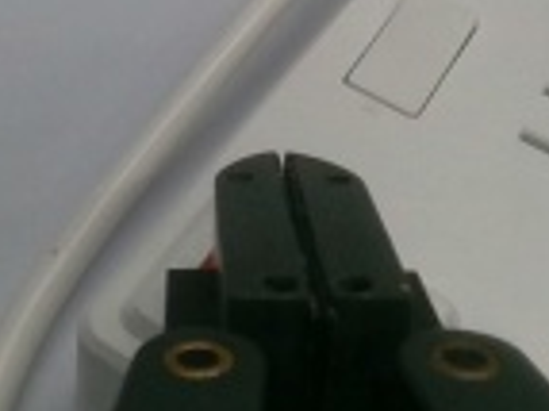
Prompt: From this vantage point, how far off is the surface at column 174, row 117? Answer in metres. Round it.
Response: 0.15

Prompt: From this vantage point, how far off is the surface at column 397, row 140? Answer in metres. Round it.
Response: 0.14

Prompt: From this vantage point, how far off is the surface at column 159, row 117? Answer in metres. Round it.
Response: 0.15

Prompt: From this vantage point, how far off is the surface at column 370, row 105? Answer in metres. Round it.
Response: 0.14

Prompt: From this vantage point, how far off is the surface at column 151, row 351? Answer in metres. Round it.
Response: 0.07

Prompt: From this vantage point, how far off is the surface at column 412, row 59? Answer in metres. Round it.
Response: 0.15

